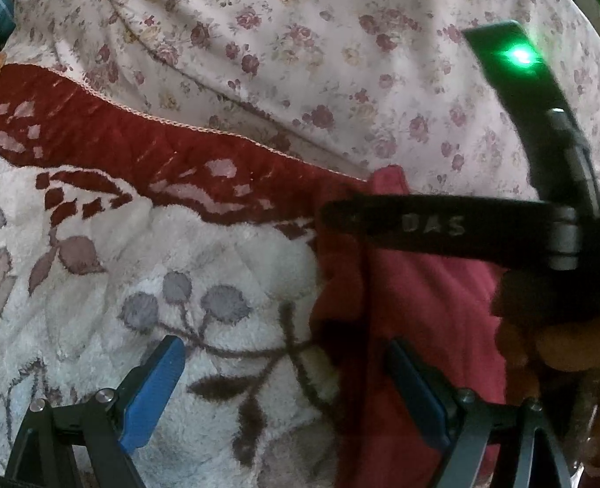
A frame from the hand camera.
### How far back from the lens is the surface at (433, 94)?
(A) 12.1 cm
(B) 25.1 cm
(B)

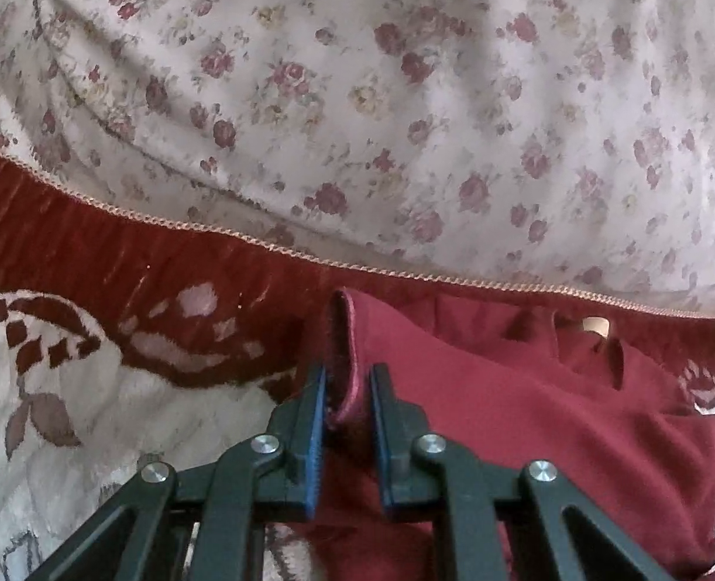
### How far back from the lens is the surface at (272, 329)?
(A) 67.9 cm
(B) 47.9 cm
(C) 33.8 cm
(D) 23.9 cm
(D)

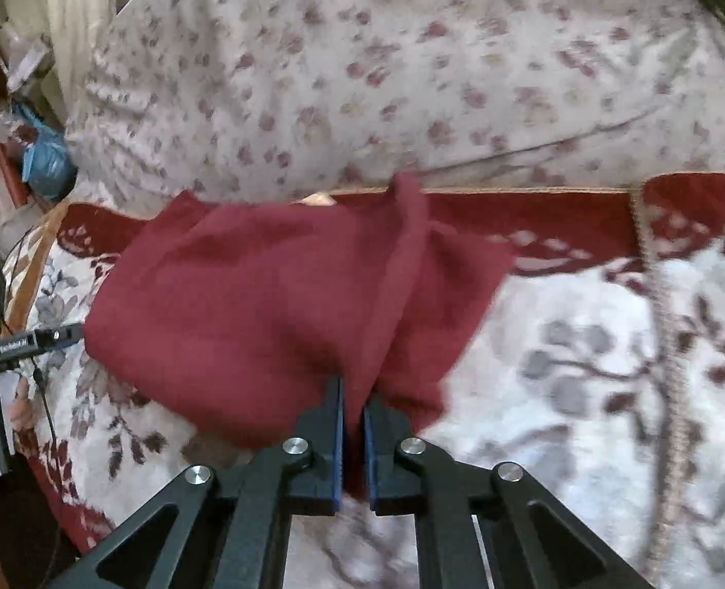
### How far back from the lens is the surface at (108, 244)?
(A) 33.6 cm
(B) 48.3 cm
(B)

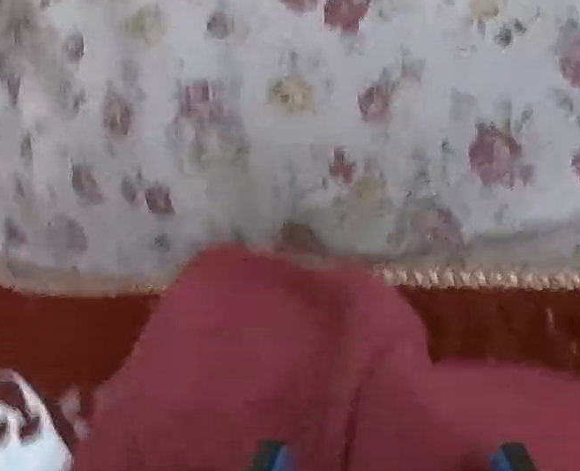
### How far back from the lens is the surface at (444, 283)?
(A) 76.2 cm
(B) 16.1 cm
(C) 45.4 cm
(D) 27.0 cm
(D)

